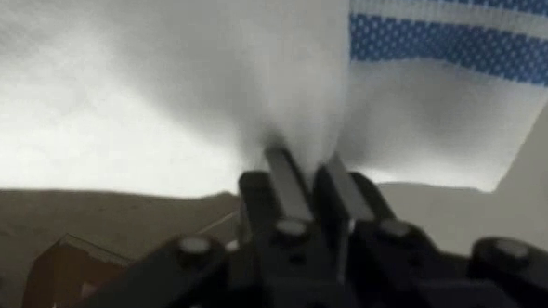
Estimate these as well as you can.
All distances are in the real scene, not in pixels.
The segment joining point (259, 145) and point (4, 224) has a length of 92 inches.
In the real scene, point (519, 121) and point (145, 106) are separated by 3 inches, point to point.
The scene depth at point (145, 106) is 6 inches.
From the lens, point (259, 145) is about 6 inches away.
The depth of point (270, 75) is 6 inches.
